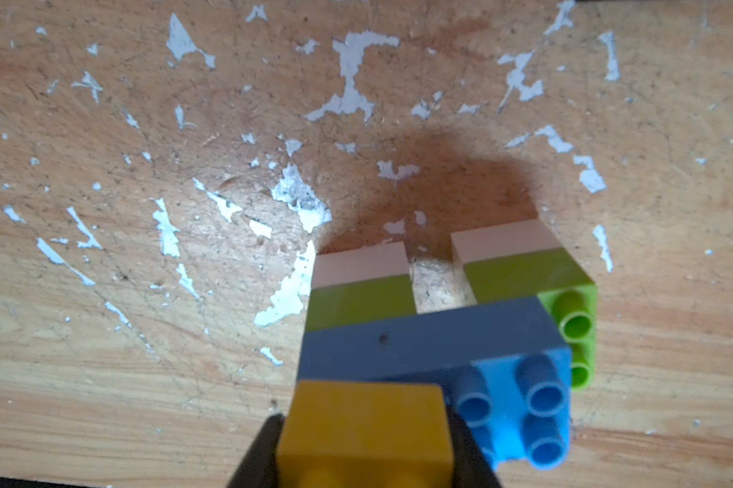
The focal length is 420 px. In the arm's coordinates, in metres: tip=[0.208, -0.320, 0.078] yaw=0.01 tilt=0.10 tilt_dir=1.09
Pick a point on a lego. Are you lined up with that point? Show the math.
Lego: pixel (366, 438)
Going straight down, the gripper lands at: (359, 435)
Offset right in the picture ≈ 0.000 m
Offset up in the picture ≈ 0.017 m
Picture right, in the arm's axes = (cos(yaw), sin(yaw)) = (cos(0.01), sin(0.01)) = (1.000, 0.010)
Picture up, in the arm's axes = (-sin(yaw), cos(yaw)) = (-0.010, 1.000)
Move = offset right × picture right + offset up × picture up = 0.000 × (1.000, 0.010) + 0.017 × (-0.010, 1.000) = (0.000, 0.017) m
Target = tip + move = (0.208, -0.320) + (0.000, 0.017) = (0.208, -0.303) m
Distance to move = √(0.000² + 0.017²) = 0.017 m
Lined up (within 0.02 m)? 0.017 < 0.02, so yes
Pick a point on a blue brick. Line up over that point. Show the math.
Blue brick: pixel (491, 353)
Going straight down, the gripper lands at: (359, 435)
Offset right in the picture ≈ 0.031 m
Offset up in the picture ≈ 0.014 m
Picture right, in the arm's axes = (cos(yaw), sin(yaw)) = (cos(0.01), sin(0.01)) = (1.000, 0.010)
Picture up, in the arm's axes = (-sin(yaw), cos(yaw)) = (-0.010, 1.000)
Move = offset right × picture right + offset up × picture up = 0.031 × (1.000, 0.010) + 0.014 × (-0.010, 1.000) = (0.031, 0.014) m
Target = tip + move = (0.208, -0.320) + (0.031, 0.014) = (0.239, -0.306) m
Distance to move = √(0.031² + 0.014²) = 0.034 m
Lined up before the move (within 0.02 m)? 0.034 ≥ 0.02, so no
